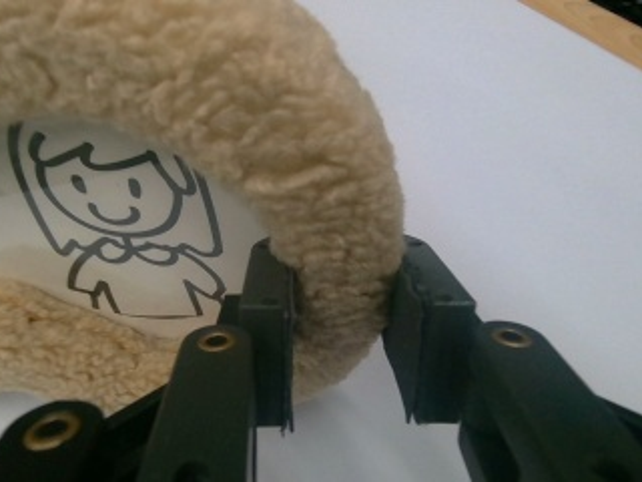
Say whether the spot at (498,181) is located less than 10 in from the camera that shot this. Yes.
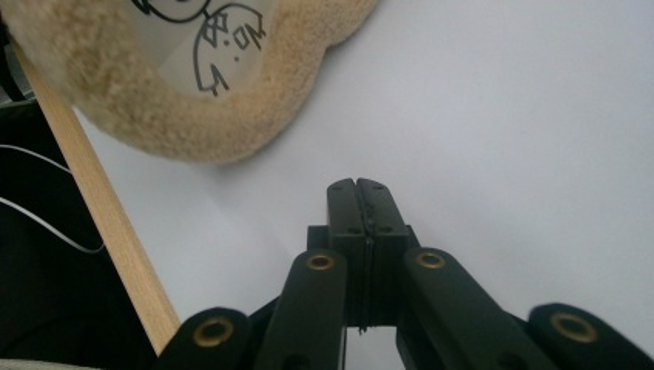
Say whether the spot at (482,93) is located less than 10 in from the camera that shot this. Yes.
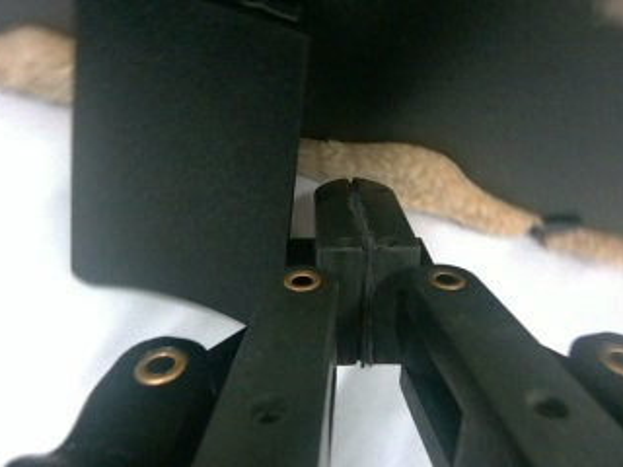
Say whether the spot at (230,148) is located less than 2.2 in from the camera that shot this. No.
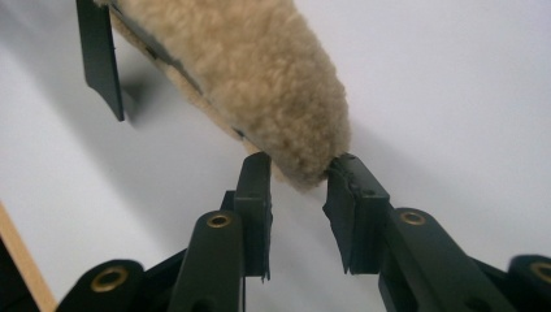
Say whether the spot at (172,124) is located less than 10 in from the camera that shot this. Yes.
